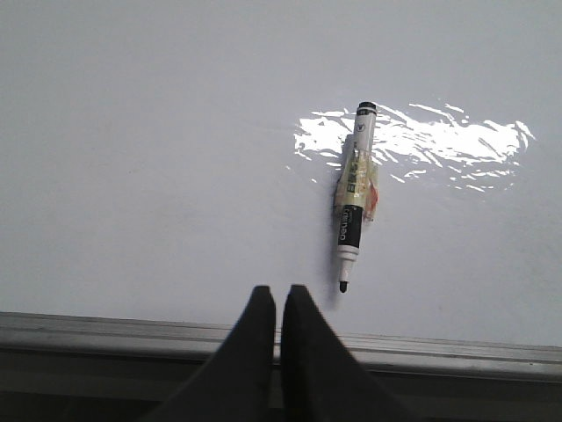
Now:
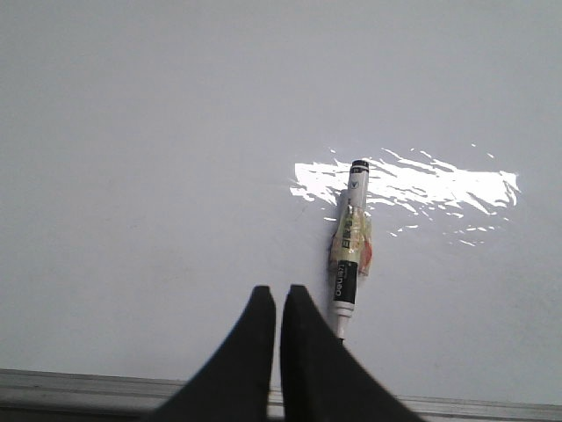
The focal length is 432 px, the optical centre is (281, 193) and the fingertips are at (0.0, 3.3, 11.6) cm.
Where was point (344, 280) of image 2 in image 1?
[349, 224]
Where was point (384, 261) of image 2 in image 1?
[390, 206]
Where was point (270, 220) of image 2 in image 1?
[272, 165]
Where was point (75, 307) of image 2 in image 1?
[76, 251]
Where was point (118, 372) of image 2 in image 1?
[122, 314]
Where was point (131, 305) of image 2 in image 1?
[133, 250]
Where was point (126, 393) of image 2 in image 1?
[130, 334]
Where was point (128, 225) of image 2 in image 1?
[127, 170]
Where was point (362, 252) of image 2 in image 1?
[367, 197]
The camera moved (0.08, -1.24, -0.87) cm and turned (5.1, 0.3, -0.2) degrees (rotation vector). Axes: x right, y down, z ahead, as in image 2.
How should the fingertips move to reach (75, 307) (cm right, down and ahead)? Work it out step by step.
Same point in image 1: (76, 251)
Lens distortion: small, but there's too little parallax to triangulate reliably
Estimated depth ≈ 29.4 cm
Right of the camera = (x - centre x) * depth / focal length = (75 - 281) * 29.4 / 432 = -14.0 cm
Down from the camera = (y - centre y) * depth / focal length = (307 - 193) * 29.4 / 432 = 7.8 cm
Offset = (right, down, depth) - fingertips = (-14.0, 7.8, 29.4) - (0.0, 3.3, 11.6) = (-14.0, 4.5, 17.8) cm
Between the fingers? no
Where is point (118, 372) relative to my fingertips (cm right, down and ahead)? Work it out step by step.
Same point in image 1: (122, 314)
Lens distortion: small, but there's too little parallax to triangulate reliably
Estimated depth ≈ 27.9 cm
Right of the camera ≈ -10.4 cm
Down from the camera ≈ 11.4 cm
Offset = (right, down, depth) - fingertips = (-10.4, 11.4, 27.9) - (0.0, 3.3, 11.6) = (-10.4, 8.1, 16.3) cm
Between the fingers? no
